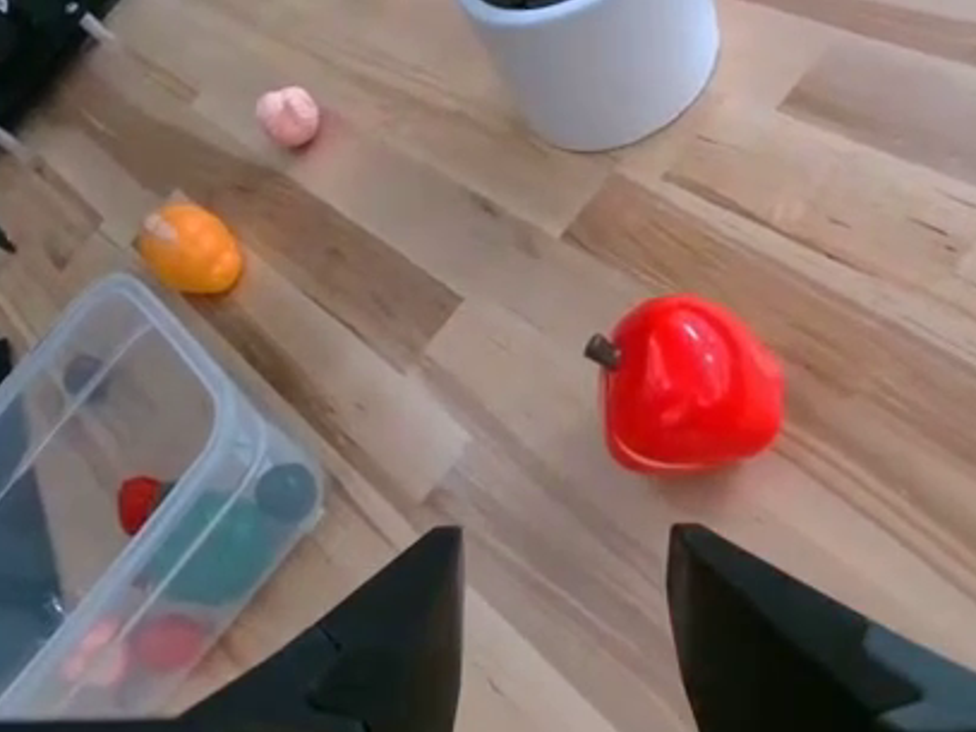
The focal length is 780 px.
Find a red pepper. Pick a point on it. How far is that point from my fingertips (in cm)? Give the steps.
Where the fingertips would meet: pixel (575, 558), depth ~ 10.9 cm
Red pepper: pixel (689, 385), depth ~ 23.4 cm
Ahead = object depth - fingertip depth = 23.4 - 10.9 = 12.5 cm
Right of the fingertips ~ 4.6 cm
Down from the fingertips ~ -3.1 cm
Total distance = sqrt(ahead**2 + right**2 + down**2) = sqrt(12.5**2 + 4.6**2 + (-3.1)**2) = 13.7 cm
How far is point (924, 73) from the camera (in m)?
0.29
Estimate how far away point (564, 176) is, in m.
0.35
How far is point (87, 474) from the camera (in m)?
0.41
